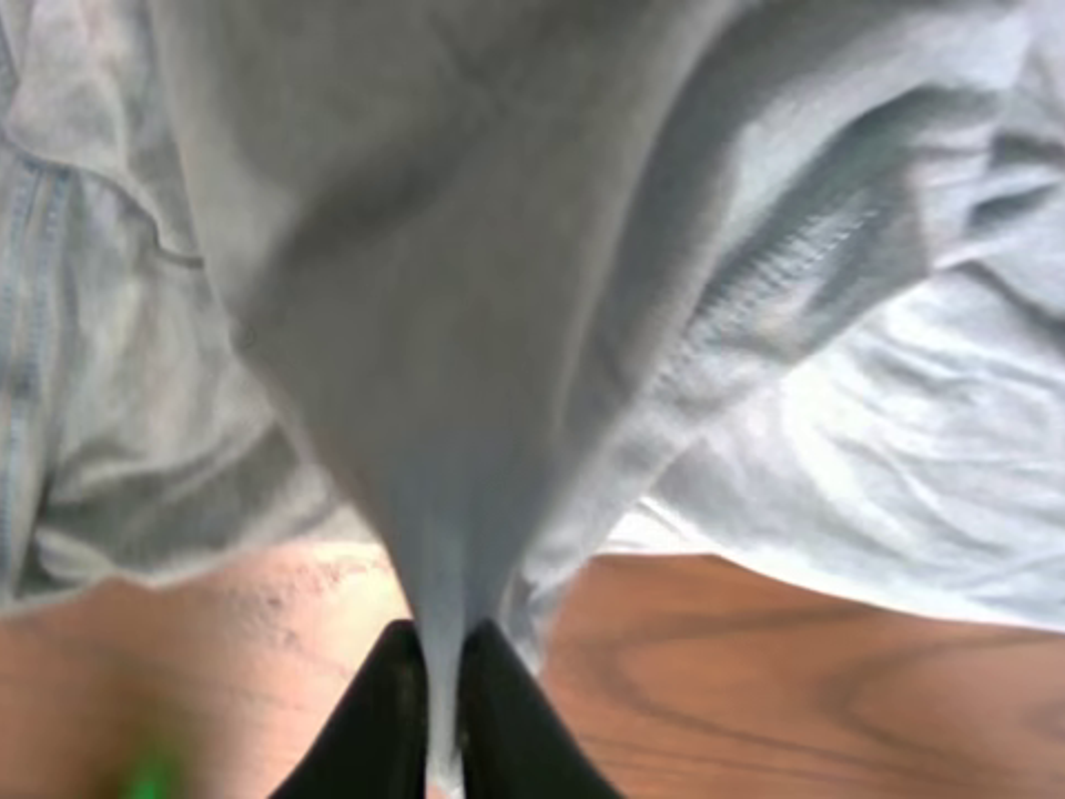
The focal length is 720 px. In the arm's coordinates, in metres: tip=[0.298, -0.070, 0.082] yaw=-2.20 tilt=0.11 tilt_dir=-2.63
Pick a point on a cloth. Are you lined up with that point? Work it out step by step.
Cloth: at (420, 258)
Spot straight below the gripper: (403, 371)
Gap right in the image ≈ 0.004 m
Gap up in the image ≈ 0.025 m
Image right, in the arm's axes = (cos(yaw), sin(yaw)) = (cos(-2.20), sin(-2.20)) = (-0.589, -0.808)
Image up, in the arm's axes = (-sin(yaw), cos(yaw)) = (0.808, -0.589)
Move = gap right * image right + gap up * image up = 0.004 * (-0.589, -0.808) + 0.025 * (0.808, -0.589) = (0.018, -0.018) m
Target = tip + move = (0.298, -0.070) + (0.018, -0.018) = (0.316, -0.088) m
Distance to move = sqrt(0.018^2 + (-0.018)^2) = 0.025 m
Lined up (within 0.02 m)? 0.025 >= 0.02, so no
